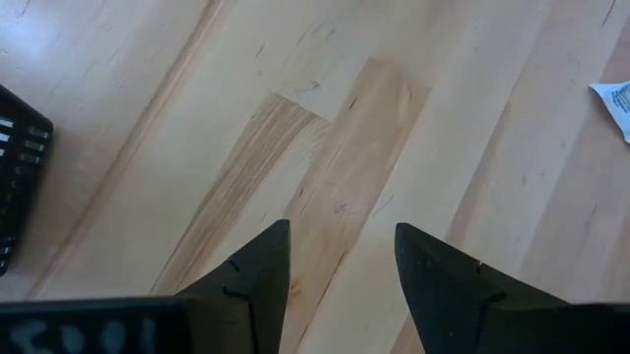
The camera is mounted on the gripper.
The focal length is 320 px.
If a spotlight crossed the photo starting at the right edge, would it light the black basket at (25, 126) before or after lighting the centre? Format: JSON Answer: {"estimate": "after"}
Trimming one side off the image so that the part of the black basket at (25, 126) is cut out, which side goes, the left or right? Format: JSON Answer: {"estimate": "left"}
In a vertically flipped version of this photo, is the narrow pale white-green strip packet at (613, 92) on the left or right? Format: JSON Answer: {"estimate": "right"}
